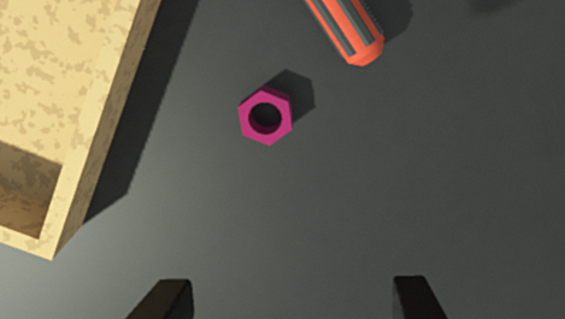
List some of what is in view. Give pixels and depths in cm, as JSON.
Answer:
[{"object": "nut", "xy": [258, 129], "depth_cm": 18.3}]

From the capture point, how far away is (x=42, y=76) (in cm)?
18.4

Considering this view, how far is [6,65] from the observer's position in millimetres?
184

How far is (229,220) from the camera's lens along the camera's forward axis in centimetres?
20.2

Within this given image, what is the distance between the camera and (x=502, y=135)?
183 mm

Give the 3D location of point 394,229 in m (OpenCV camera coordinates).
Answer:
(0.041, 0.025, 0.199)

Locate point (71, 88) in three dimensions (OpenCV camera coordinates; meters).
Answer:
(-0.067, -0.023, 0.185)

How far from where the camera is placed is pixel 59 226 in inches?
7.08

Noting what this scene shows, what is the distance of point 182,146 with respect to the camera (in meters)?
0.193

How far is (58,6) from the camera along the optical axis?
0.176 metres

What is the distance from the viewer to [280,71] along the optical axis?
181 millimetres
